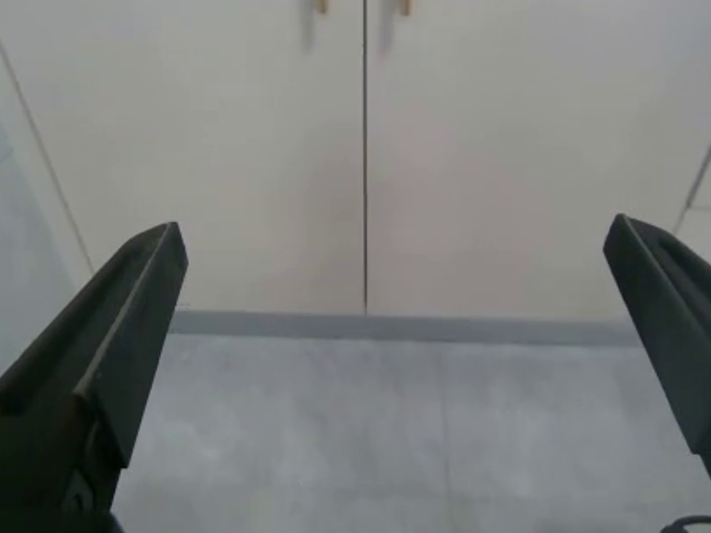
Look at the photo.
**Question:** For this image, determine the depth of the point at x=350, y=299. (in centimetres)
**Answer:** Estimated at 84.2cm.

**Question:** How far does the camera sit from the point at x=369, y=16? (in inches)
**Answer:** Somewhere near 22.2in.

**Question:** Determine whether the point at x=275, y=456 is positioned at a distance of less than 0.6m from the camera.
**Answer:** Nope

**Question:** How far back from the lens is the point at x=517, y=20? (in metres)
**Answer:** About 0.561m from the camera.

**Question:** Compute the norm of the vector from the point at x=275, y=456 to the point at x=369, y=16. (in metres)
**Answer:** It comes to 0.576m.

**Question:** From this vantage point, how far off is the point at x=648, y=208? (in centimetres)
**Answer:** The camera is 71.0cm from the point at x=648, y=208.

